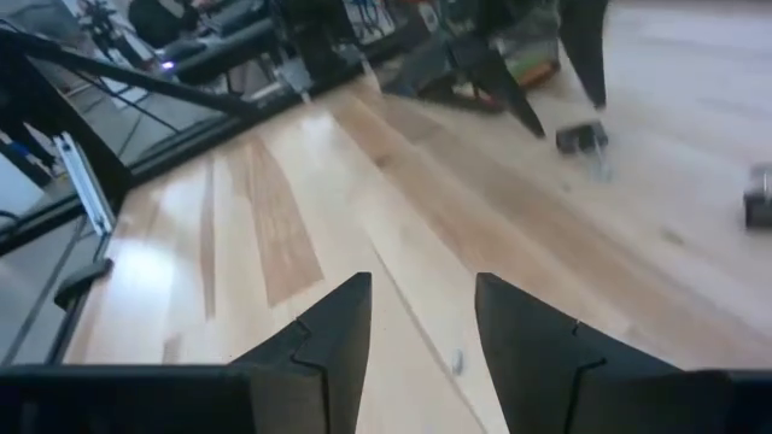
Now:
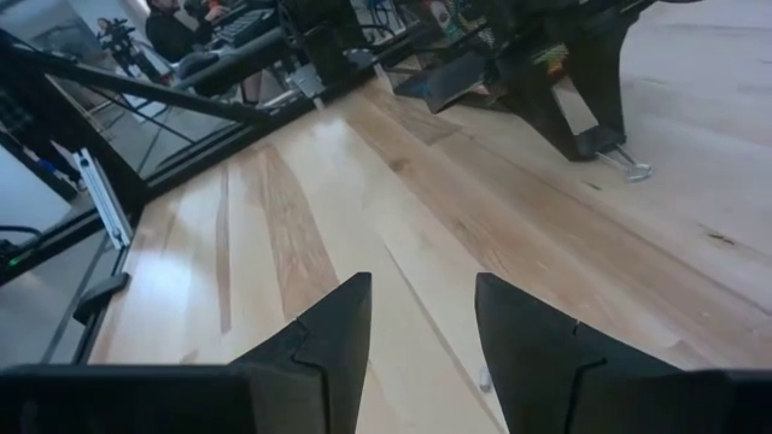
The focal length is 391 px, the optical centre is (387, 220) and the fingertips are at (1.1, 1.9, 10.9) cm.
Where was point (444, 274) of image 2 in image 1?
[424, 267]
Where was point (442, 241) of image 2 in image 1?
[423, 236]
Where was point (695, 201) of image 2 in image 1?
[653, 203]
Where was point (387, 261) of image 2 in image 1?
[371, 254]
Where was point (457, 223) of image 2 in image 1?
[438, 219]
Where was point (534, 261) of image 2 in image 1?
[508, 255]
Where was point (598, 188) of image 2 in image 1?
[568, 188]
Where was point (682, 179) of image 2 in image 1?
[643, 181]
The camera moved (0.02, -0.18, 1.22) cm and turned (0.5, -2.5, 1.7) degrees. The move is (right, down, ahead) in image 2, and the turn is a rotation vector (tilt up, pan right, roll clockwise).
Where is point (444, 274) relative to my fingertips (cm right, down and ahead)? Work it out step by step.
In image 1: (424, 267)
Lens distortion: small
With the camera's turn undone = (424, 267) rotated by (-0.5, 2.5, -1.7) degrees = (443, 269)
Parallax in y = 269 − 274 = -5 px, too small to triangulate
Depth by eye ≈ 25.5 cm
Right of the camera = (x − centre x) × depth / focal length = (444 − 387) × 25.5 / 391 = 3.7 cm
Down from the camera = (y − centre y) × depth / focal length = (274 − 220) × 25.5 / 391 = 3.5 cm
From the fingertips = (right, down, depth) − fingertips = (3.7, 3.5, 25.5) − (1.1, 1.9, 10.9) = (2.6, 1.6, 14.6) cm
Is that point where the fingertips would close? no
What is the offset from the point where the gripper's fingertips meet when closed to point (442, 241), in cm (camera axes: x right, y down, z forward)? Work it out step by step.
In image 1: (423, 236)
Lens distortion: small
With the camera's turn undone = (423, 236) rotated by (-0.5, 2.5, -1.7) degrees = (441, 238)
Parallax in y = 238 − 241 = -3 px, too small to triangulate
Depth by eye ≈ 27.8 cm
Right of the camera = (x − centre x) × depth / focal length = (442 − 387) × 27.8 / 391 = 3.9 cm
Down from the camera = (y − centre y) × depth / focal length = (241 − 220) × 27.8 / 391 = 1.5 cm
From the fingertips = (right, down, depth) − fingertips = (3.9, 1.5, 27.8) − (1.1, 1.9, 10.9) = (2.8, -0.4, 16.9) cm
Is that point where the fingertips would close? no
